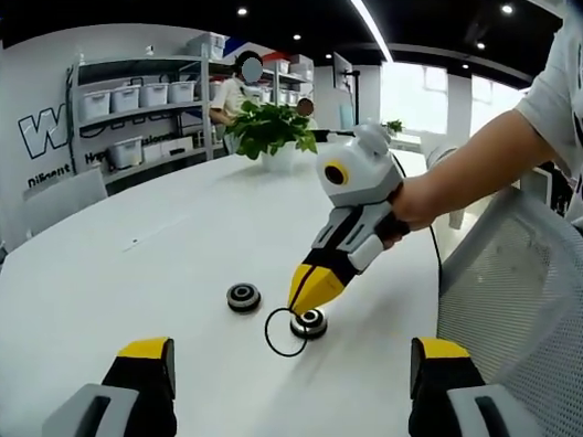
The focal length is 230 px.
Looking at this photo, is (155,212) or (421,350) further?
(155,212)

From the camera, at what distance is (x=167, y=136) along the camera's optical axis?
99.82 inches

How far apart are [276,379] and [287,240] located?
276 mm

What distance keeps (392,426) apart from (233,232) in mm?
433

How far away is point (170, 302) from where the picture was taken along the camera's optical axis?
286mm

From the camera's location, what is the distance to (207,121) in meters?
2.355

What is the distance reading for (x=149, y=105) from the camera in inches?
66.92

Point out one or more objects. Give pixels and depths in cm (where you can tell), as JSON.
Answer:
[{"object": "ring", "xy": [286, 333]}, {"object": "mesh chair", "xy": [528, 286]}, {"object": "potted plant", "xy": [268, 131], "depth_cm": 83.9}]

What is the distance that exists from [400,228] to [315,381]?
184 mm

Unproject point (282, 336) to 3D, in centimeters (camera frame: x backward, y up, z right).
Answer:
(-24.1, -13.2, -1.2)

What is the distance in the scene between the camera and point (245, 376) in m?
0.192

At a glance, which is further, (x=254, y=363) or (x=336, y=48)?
(x=336, y=48)

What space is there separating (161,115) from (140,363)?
306.0cm

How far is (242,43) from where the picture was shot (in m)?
3.099

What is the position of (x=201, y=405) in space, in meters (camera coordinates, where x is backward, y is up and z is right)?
(-0.157, -0.175, -0.089)

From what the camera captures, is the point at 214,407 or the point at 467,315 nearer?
the point at 214,407

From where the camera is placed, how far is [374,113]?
5.003 meters

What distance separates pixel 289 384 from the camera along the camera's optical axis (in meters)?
0.185
